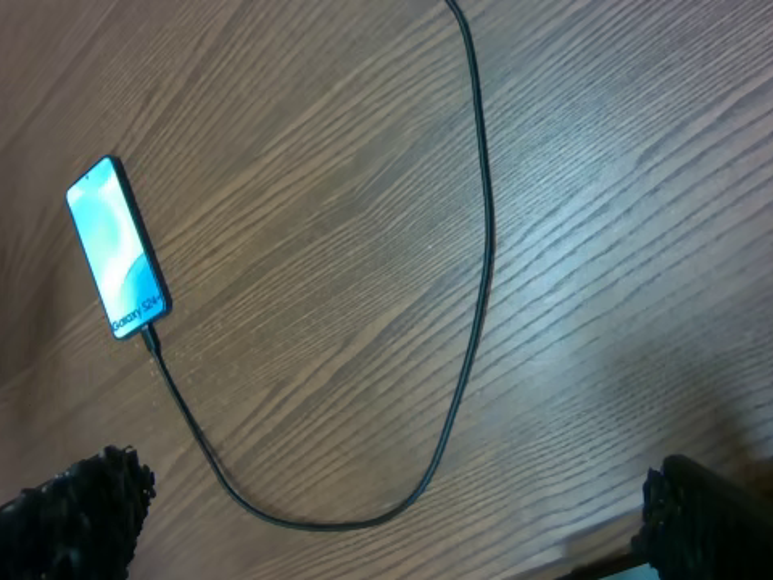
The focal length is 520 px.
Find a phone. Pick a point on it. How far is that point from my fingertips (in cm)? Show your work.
Where the fingertips would meet: at (401, 479), depth ≈ 9.5 cm
Phone: at (102, 202), depth ≈ 47.7 cm
Ahead = object depth − fingertip depth = 47.7 − 9.5 = 38.2 cm
Right of the fingertips ≈ -27.6 cm
Down from the fingertips ≈ -11.3 cm
Straight-line distance = √(ahead² + right² + down²) = √(38.2² + (-27.6)² + (-11.3)²) = 48.5 cm
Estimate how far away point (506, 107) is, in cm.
33.3
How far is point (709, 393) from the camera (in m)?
0.292
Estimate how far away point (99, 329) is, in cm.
49.9
